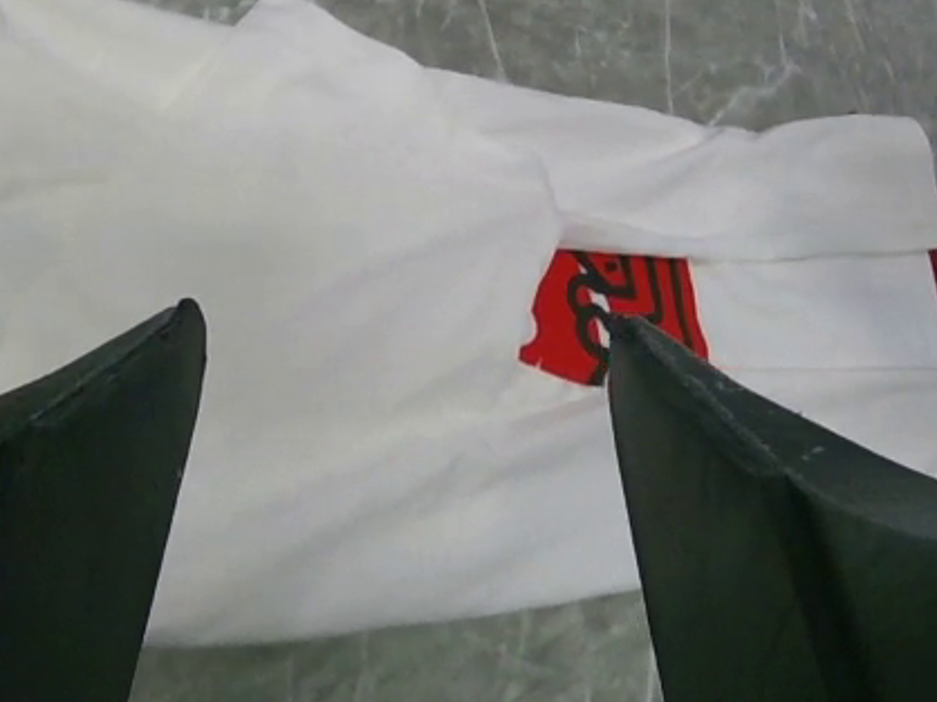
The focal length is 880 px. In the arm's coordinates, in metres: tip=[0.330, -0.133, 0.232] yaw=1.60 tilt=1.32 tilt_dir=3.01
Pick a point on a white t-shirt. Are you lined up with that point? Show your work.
White t-shirt: pixel (45, 160)
Where the gripper would land if it went straight down: (111, 466)
Error right in the picture: about -0.043 m
Error up in the picture: about 0.110 m
Picture right, in the arm's axes = (cos(yaw), sin(yaw)) = (cos(1.60), sin(1.60)) = (-0.029, 1.000)
Picture up, in the arm's axes = (-sin(yaw), cos(yaw)) = (-1.000, -0.029)
Move = error right * picture right + error up * picture up = -0.043 * (-0.029, 1.000) + 0.110 * (-1.000, -0.029) = (-0.109, -0.046) m
New position = tip + move = (0.330, -0.133) + (-0.109, -0.046) = (0.221, -0.179) m
Distance to move = sqrt((-0.109)^2 + (-0.046)^2) = 0.118 m
Lined up (within 0.02 m)? 0.118 >= 0.02, so no
